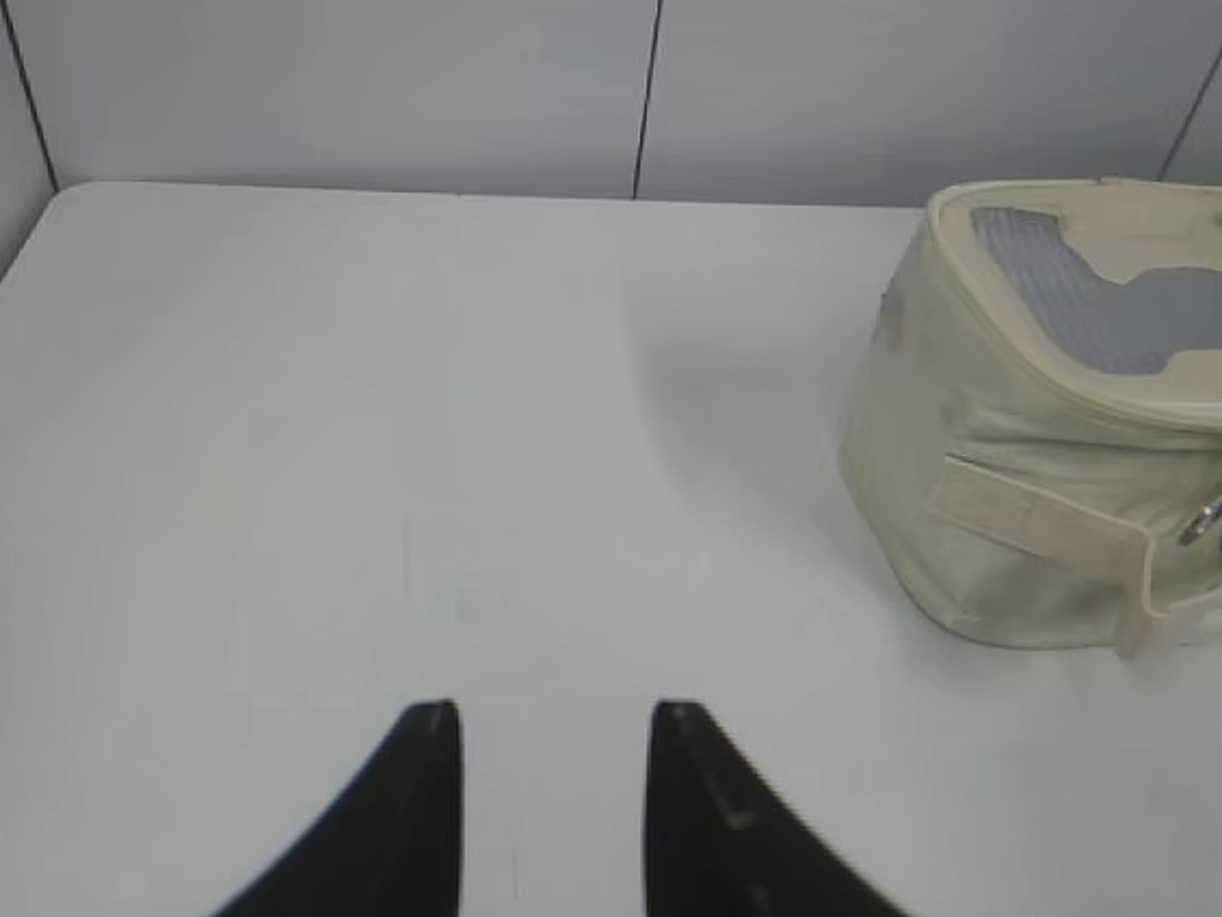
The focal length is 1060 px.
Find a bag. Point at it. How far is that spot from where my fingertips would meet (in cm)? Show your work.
Where the fingertips would meet: pixel (553, 798), depth: about 12.0 cm
Bag: pixel (1039, 414), depth: about 36.3 cm
Ahead = object depth - fingertip depth = 36.3 - 12.0 = 24.3 cm
Right of the fingertips: about 17.0 cm
Down from the fingertips: about -5.9 cm
Distance = sqrt(ahead^2 + right^2 + down^2) = sqrt(24.3^2 + 17.0^2 + (-5.9)^2) = 30.2 cm
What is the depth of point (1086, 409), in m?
0.35
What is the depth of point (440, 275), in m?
0.65
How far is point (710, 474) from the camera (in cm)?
52.9
